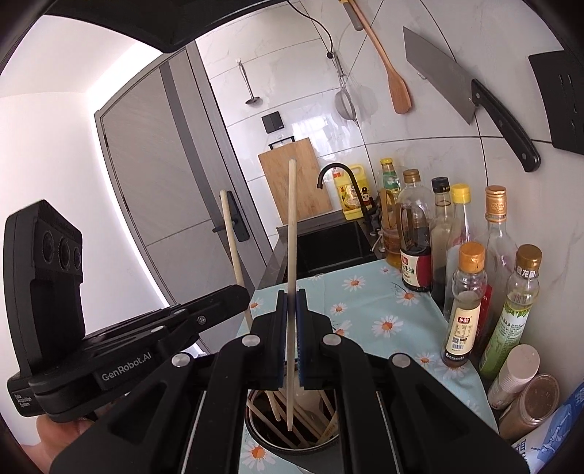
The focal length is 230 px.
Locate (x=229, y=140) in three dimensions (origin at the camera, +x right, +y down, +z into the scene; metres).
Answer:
(-0.300, -0.505, 1.011)

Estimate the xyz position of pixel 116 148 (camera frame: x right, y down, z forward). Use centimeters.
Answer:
(-114.6, -61.8, 105.8)

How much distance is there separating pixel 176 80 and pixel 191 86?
12.5cm

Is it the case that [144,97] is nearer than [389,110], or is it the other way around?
[389,110]

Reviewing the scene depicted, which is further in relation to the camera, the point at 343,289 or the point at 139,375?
the point at 343,289

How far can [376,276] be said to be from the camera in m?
0.558

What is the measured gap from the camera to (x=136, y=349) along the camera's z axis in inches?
2.70

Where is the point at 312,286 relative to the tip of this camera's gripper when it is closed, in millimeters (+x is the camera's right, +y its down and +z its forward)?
(63, 89, 490)

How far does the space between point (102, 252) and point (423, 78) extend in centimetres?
168.1

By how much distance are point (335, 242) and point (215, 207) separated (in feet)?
2.173

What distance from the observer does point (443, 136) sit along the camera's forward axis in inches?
11.70

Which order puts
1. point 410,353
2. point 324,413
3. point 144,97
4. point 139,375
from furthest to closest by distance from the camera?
1. point 144,97
2. point 410,353
3. point 324,413
4. point 139,375

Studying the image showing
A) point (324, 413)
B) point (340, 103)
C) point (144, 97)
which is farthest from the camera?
point (144, 97)

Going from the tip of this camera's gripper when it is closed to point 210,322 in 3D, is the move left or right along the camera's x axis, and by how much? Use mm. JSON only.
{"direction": "left", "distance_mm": 48}

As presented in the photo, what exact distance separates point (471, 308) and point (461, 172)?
0.743 feet

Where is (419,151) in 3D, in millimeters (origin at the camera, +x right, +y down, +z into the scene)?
(298, -209, 422)

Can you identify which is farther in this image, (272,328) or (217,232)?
(217,232)

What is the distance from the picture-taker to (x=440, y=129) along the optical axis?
296 millimetres

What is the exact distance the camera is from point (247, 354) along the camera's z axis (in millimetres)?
72

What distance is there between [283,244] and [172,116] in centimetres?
95.0

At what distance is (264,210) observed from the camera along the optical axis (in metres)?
1.131

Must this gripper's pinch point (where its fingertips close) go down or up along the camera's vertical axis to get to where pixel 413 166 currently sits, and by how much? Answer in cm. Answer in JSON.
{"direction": "up", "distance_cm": 23.0}

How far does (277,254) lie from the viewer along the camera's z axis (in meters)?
0.934

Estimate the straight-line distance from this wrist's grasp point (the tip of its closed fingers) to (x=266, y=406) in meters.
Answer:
0.136

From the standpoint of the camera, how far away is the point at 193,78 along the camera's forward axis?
0.882m

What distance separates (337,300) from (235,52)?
120.4 centimetres

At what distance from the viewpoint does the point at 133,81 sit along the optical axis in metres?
0.872
